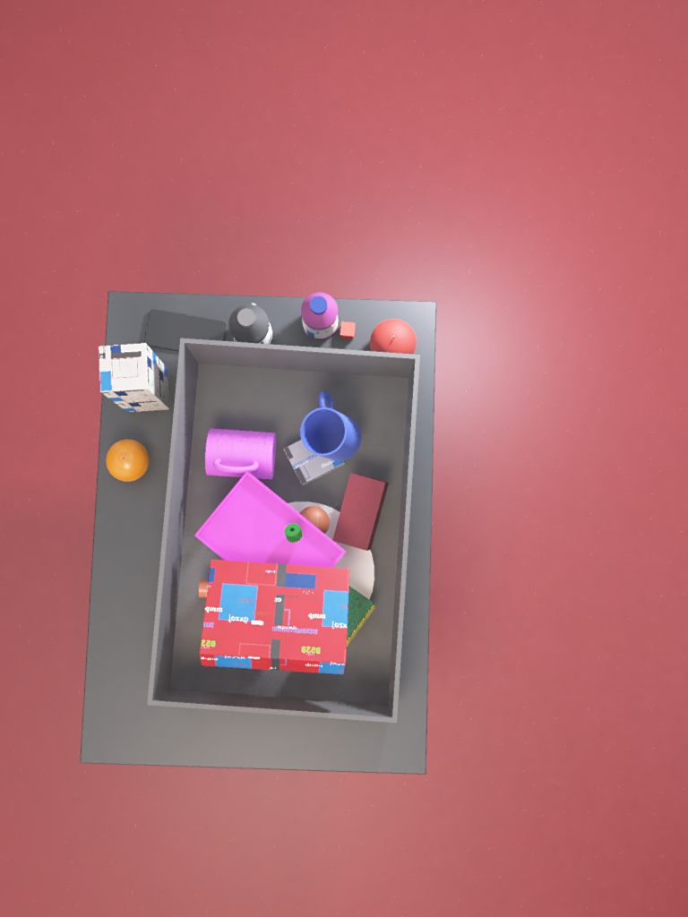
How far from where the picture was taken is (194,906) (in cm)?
235.3

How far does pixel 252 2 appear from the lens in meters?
2.606

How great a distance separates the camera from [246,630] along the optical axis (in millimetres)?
1606

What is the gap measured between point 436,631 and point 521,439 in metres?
0.512

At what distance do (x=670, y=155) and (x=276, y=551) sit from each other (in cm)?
157.3

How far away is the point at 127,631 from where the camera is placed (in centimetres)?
179.8

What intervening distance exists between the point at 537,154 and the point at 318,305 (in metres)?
1.110

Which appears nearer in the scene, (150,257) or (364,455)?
(364,455)

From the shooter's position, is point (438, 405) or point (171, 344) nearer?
point (171, 344)

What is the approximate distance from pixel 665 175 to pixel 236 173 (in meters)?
1.081

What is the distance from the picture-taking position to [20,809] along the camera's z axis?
2.377 meters

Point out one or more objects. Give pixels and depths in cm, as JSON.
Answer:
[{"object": "cube", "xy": [348, 330], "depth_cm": 183.6}, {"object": "block", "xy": [360, 511], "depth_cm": 176.0}]

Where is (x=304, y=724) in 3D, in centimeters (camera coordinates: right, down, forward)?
(-7.0, 46.7, 178.0)

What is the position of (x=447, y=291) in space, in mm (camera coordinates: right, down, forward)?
(258, -416, 2520)

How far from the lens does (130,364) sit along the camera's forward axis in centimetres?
164.2

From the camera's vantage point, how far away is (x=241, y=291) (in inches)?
99.18

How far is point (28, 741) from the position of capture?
2395 mm
